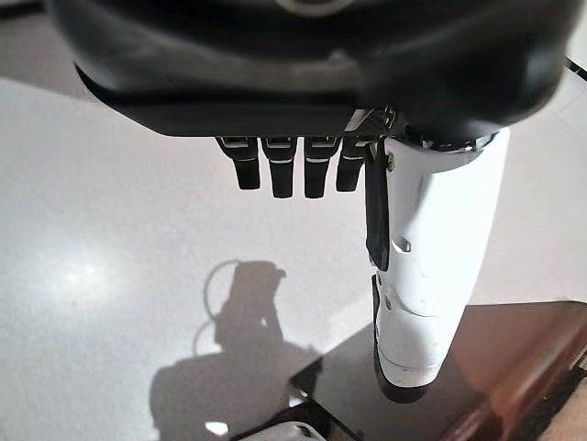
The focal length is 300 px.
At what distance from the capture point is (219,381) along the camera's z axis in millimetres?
493

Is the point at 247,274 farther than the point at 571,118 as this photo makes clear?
No

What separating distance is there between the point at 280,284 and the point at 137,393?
28.5cm

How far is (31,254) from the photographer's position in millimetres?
551

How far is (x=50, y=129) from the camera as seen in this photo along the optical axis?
2.219 feet

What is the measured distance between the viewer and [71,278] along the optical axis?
0.54m

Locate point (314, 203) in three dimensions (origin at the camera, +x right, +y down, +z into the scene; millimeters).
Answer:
(29, -27, 661)

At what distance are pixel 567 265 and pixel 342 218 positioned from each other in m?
0.53

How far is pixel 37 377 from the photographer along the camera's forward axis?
46.9 centimetres

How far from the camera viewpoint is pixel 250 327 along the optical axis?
53.4 cm

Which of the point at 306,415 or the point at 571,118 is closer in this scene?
the point at 306,415

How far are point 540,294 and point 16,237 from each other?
1057 mm

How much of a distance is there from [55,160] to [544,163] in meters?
1.19

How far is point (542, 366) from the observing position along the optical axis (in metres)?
0.26

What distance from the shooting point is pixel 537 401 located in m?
0.24

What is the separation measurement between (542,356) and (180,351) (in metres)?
0.50

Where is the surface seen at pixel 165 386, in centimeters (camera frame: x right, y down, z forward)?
(-21.9, 27.6, 48.4)

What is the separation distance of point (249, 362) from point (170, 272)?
0.22 metres

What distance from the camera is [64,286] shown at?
534 mm

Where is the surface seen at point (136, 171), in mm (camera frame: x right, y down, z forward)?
(-358, -96, 652)
